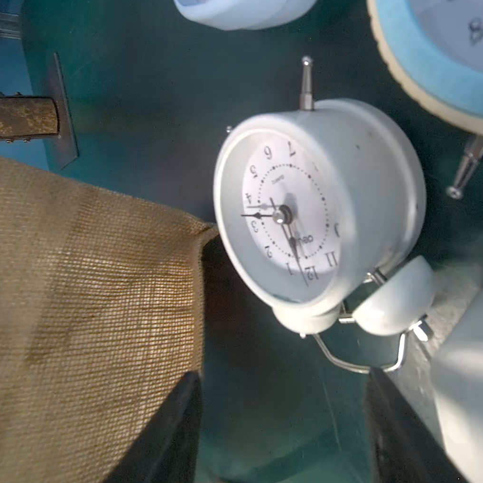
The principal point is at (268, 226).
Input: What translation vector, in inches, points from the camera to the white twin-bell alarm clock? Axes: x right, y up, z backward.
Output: 0.6, 0.1, -4.5
